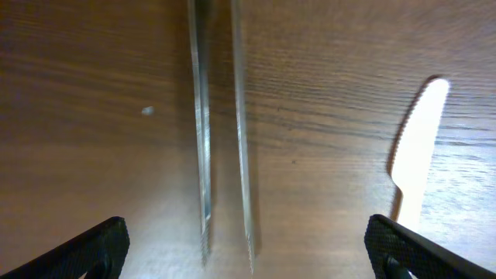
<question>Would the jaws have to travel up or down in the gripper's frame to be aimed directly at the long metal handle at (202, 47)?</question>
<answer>Move up.</answer>
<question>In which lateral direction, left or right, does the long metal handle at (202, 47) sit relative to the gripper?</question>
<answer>Should be left.</answer>
